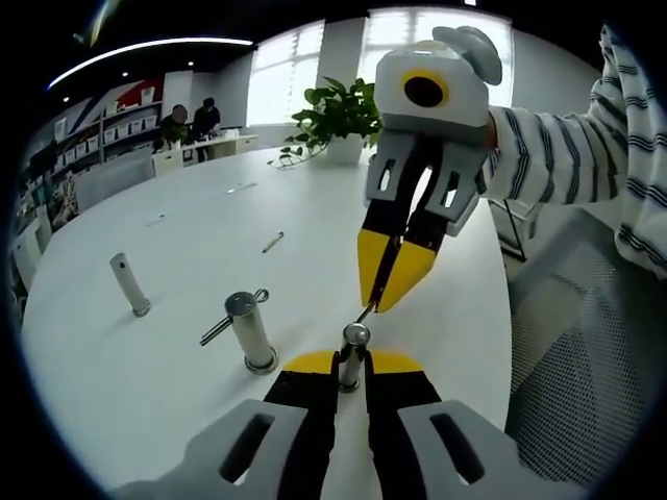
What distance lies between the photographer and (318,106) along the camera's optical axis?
73.1 cm

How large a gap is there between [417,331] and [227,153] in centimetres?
348.1

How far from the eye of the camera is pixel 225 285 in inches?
8.01

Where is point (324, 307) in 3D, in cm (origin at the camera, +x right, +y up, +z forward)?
(-2.2, -4.9, 19.8)

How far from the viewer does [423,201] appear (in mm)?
129

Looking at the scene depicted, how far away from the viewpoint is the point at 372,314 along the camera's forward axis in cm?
19.7

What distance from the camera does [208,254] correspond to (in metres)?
0.24

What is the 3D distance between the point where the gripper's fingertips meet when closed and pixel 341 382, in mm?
31

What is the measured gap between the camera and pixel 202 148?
2892mm

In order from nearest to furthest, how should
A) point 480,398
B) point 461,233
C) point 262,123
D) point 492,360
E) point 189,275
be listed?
point 480,398, point 492,360, point 189,275, point 461,233, point 262,123

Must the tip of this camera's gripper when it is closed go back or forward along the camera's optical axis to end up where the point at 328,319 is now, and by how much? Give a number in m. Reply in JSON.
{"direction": "forward", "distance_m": 0.072}

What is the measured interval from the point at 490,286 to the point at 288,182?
500mm

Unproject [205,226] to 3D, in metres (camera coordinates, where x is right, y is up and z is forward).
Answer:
(-0.232, 0.045, 0.304)

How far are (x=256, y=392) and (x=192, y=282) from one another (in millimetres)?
148

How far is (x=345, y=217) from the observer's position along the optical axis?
37.3cm

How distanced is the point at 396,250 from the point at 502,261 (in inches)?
11.30

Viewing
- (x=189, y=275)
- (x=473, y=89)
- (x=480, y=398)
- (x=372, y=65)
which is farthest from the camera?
(x=372, y=65)

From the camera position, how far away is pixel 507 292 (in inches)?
9.36

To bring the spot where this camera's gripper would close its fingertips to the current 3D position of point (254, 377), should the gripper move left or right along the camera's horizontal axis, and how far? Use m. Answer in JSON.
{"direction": "left", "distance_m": 0.071}

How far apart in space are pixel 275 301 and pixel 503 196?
0.26 m

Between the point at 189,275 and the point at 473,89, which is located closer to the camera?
the point at 473,89

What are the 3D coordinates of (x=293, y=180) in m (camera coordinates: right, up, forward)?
(-0.145, 0.196, 0.551)

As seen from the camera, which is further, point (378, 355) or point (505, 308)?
point (505, 308)

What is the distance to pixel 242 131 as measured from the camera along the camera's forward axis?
3352 mm

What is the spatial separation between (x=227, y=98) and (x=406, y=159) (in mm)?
5126

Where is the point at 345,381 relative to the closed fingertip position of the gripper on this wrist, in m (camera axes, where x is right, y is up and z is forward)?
(-0.005, -0.025, 0.011)

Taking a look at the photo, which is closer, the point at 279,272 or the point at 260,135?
the point at 279,272
